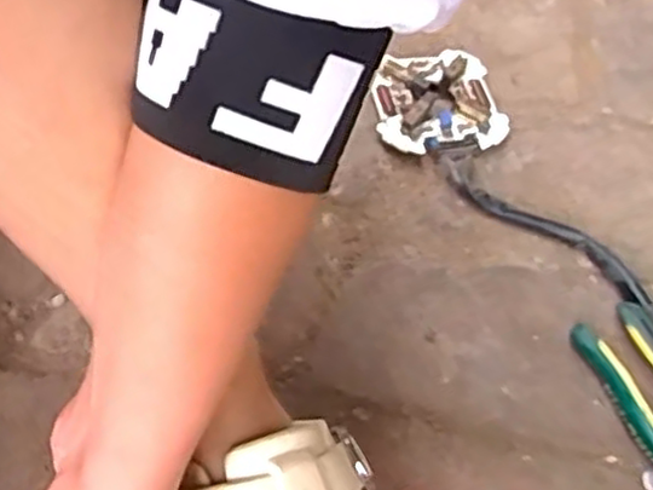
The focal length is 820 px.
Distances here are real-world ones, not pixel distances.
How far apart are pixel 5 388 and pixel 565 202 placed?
377 mm

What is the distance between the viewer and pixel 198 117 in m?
0.233

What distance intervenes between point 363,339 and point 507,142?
17.8 cm

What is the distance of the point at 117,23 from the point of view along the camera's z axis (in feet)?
0.772

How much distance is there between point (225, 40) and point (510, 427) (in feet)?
1.115

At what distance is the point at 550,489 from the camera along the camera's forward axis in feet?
1.580

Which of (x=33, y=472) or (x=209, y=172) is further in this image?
(x=33, y=472)

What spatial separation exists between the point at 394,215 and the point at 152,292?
32.4 cm

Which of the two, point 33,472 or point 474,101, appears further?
point 474,101

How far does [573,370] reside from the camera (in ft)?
1.692

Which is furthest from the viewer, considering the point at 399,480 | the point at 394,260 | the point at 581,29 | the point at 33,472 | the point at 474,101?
the point at 581,29

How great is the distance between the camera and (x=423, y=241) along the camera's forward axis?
0.548 m

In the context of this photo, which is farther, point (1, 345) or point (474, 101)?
point (474, 101)

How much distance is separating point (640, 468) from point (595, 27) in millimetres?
333

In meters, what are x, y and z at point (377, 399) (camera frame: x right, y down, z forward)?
(0.029, 0.091, 0.493)

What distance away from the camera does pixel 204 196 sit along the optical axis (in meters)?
0.238

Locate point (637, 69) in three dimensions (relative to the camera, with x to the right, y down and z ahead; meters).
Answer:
(0.220, -0.126, 0.642)

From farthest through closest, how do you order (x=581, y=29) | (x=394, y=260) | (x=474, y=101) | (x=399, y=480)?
(x=581, y=29) > (x=474, y=101) > (x=394, y=260) > (x=399, y=480)

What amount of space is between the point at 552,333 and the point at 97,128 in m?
0.356

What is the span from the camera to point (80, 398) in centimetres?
28.0

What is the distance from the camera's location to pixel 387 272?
52.9 cm

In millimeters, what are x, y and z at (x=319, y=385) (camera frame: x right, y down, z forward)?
(-5, 84, 497)

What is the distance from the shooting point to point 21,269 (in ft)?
1.618
